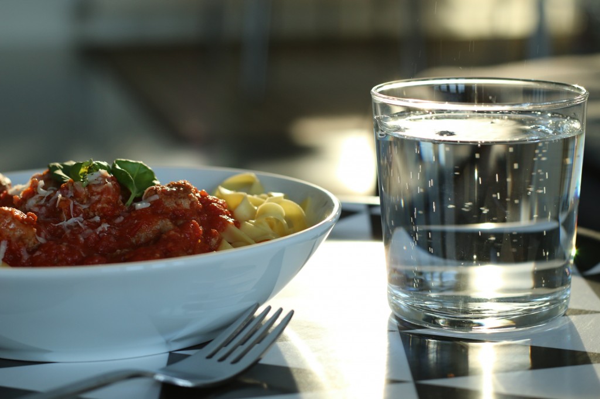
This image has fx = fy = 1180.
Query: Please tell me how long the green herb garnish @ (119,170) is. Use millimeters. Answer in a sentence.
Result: Lengthwise, the green herb garnish @ (119,170) comes in at around 48 mm.
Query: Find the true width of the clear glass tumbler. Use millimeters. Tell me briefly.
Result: In reality, the clear glass tumbler is 76 mm wide.
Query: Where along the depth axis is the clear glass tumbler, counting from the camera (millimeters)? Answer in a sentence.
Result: By my estimate, the clear glass tumbler is 448 mm from the camera.
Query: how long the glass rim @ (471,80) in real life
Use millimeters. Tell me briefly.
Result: The length of the glass rim @ (471,80) is about 86 mm.
